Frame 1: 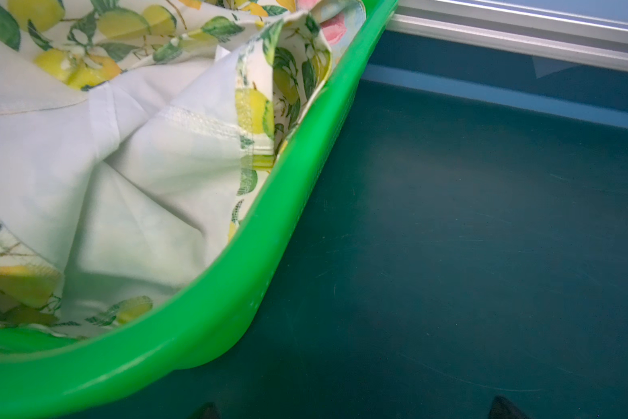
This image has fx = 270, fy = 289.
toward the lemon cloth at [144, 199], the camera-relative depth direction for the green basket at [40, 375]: farther
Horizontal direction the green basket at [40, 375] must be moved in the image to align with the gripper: right.
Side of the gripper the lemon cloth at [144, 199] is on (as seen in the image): left
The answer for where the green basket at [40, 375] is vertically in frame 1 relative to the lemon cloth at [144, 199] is down.
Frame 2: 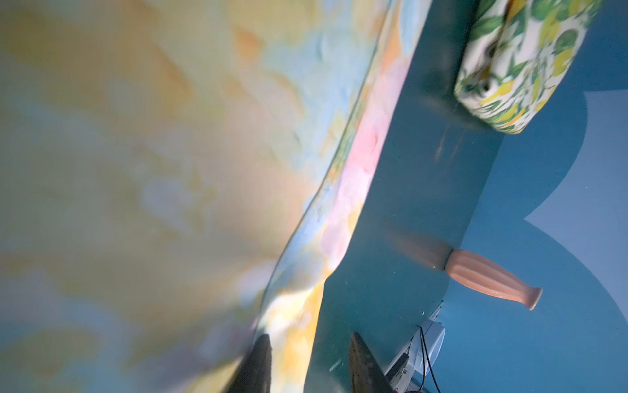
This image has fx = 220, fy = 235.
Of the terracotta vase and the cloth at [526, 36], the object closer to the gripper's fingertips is the cloth.
